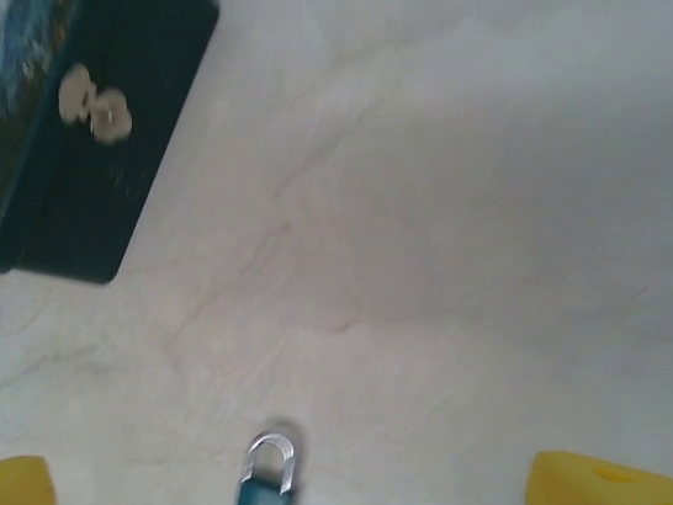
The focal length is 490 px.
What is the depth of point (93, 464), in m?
0.26
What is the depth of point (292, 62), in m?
0.23
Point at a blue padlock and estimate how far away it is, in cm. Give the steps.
Position in the image: (265, 499)
Edge pixels: (241, 486), (294, 496)
Size in pixels = √((294 - 241)² + (496 - 486)²) = 54 px
Physical size ≈ 2.4 cm
Depth = focal length × physical size / size in pixels = 490 × 2.4 / 54 = 21.8 cm
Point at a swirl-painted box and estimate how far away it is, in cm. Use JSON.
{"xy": [37, 107], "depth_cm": 19.6}
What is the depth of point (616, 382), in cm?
16.2
